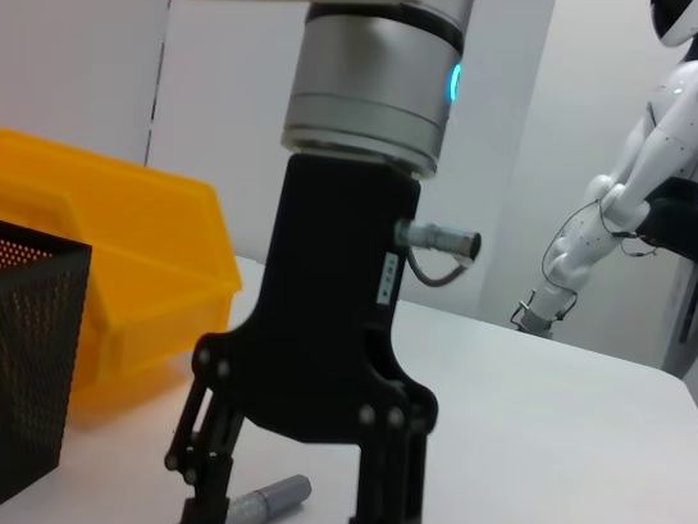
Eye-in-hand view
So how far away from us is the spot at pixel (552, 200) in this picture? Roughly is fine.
around 98 inches
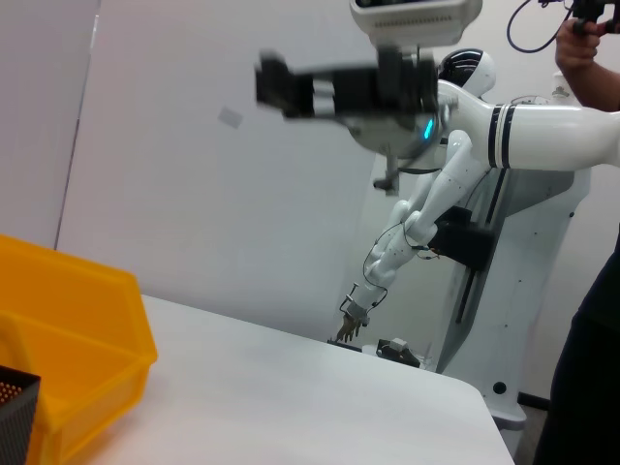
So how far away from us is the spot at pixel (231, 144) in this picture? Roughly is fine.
around 31 inches
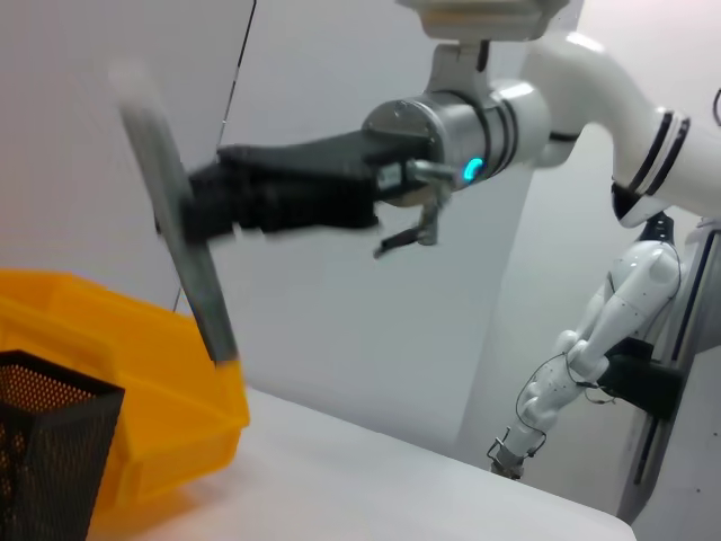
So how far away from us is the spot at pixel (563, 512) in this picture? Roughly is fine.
around 28 inches
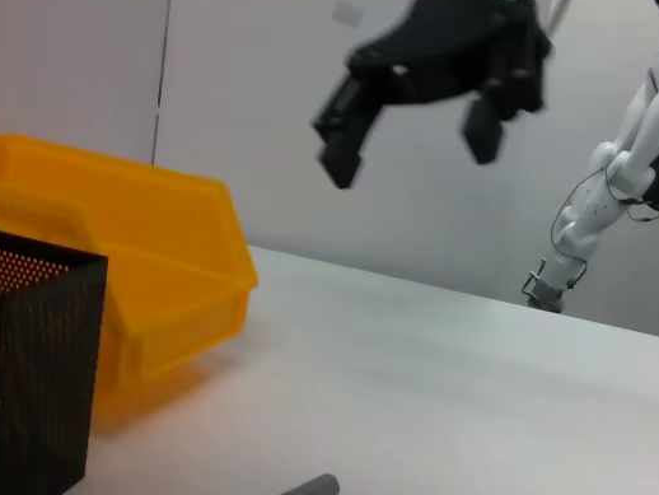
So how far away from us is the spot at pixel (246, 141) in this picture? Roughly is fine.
around 34 inches
